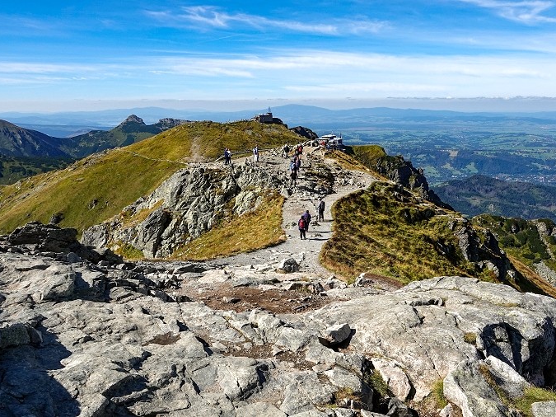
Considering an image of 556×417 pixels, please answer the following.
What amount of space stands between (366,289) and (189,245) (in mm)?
39086

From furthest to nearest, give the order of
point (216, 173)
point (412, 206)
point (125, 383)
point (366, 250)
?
point (216, 173), point (412, 206), point (366, 250), point (125, 383)

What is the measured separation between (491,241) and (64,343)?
222ft

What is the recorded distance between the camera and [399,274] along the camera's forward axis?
1472 inches

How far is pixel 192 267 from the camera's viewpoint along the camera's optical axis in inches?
1376

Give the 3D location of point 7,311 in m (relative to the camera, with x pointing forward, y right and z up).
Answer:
(19.12, -12.53, -4.80)

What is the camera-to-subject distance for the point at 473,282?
2498 cm

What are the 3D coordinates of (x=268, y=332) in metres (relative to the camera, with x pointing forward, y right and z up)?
(19.15, -0.45, -5.98)

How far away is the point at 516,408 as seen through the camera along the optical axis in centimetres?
1373

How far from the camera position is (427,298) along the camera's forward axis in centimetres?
2192

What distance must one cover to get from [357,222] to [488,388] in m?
37.8

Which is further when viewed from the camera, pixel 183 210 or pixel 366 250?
pixel 183 210

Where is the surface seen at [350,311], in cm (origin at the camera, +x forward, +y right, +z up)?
(2142, 397, -560)

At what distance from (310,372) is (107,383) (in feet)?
23.9

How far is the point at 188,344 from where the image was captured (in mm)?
17573

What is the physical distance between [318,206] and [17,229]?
33.3 meters

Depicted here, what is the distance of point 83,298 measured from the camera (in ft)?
71.8

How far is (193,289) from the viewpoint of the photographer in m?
29.3

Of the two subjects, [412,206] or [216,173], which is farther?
[216,173]

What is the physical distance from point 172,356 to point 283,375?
182 inches

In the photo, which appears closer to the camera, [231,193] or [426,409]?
[426,409]

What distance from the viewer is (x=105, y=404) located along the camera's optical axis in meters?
12.4

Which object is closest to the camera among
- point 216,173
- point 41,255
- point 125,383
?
point 125,383
